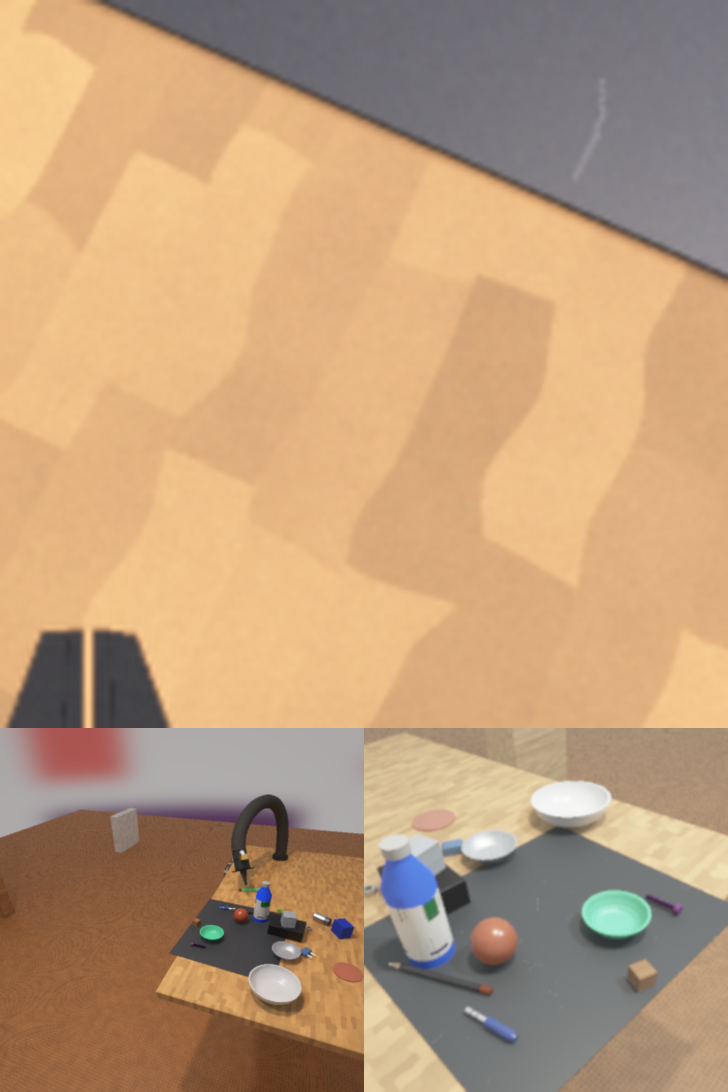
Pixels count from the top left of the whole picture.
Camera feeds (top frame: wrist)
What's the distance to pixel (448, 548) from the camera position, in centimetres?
Roughly 17.9 centimetres from the viewpoint.
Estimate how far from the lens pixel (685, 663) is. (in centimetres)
17.6 centimetres.
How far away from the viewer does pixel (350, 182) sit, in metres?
Its depth is about 0.194 metres.
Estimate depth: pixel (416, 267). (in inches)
7.5 inches, roughly.
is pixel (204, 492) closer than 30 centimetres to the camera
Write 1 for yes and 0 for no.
1
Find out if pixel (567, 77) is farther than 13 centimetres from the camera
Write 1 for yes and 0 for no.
1
